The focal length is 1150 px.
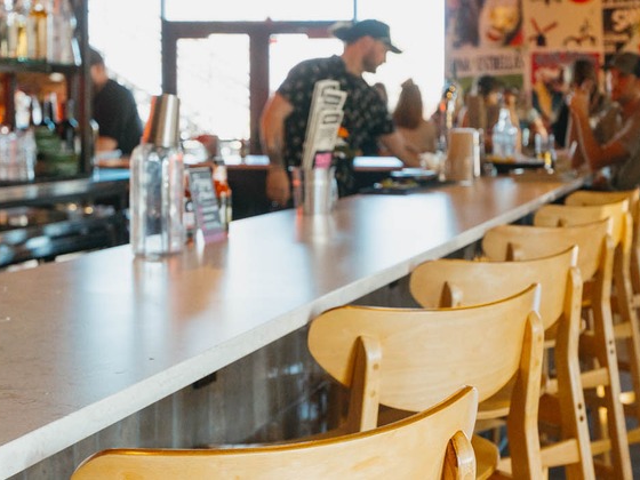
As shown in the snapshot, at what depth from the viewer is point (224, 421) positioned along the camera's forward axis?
93.6 inches

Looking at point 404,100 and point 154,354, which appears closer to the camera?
point 154,354

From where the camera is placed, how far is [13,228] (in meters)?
4.73

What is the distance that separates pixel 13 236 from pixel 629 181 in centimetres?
284

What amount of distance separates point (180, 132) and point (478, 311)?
96 cm

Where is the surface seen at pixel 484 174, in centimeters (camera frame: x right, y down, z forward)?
(82, -33, 575)

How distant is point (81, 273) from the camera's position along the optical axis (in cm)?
215

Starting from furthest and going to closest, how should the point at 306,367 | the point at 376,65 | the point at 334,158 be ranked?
the point at 376,65 > the point at 334,158 > the point at 306,367

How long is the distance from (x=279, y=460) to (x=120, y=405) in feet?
0.79

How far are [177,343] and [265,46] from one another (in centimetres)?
855

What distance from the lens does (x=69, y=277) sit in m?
2.12

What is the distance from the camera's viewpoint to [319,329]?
179 cm

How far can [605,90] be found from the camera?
7970 millimetres

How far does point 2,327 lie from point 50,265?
658 millimetres

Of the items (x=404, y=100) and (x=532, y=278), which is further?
(x=404, y=100)

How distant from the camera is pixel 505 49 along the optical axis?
8.63 meters

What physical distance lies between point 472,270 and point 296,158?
3.16m

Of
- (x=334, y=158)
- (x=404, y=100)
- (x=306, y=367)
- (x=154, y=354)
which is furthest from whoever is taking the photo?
(x=404, y=100)

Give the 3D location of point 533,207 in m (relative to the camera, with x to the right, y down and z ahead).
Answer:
(0.75, -0.12, 4.05)

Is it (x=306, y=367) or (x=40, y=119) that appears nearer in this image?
(x=306, y=367)

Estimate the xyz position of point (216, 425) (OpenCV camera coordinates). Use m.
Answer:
(-0.21, 0.38, 2.34)

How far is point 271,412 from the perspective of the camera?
264cm

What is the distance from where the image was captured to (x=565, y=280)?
2.46m
